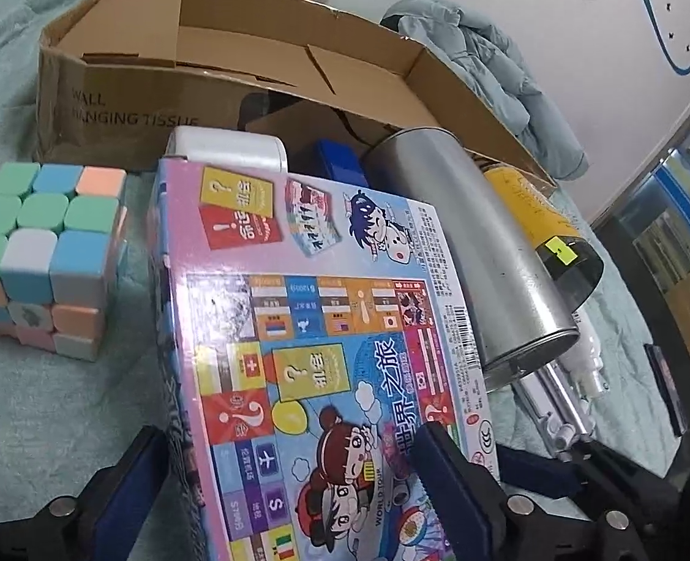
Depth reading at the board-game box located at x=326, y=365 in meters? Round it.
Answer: about 0.10 meters
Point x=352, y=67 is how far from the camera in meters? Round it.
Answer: about 0.48 meters
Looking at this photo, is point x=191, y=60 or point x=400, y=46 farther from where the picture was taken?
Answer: point x=400, y=46
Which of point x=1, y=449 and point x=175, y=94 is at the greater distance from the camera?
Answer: point x=175, y=94
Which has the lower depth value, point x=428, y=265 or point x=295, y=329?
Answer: point x=295, y=329
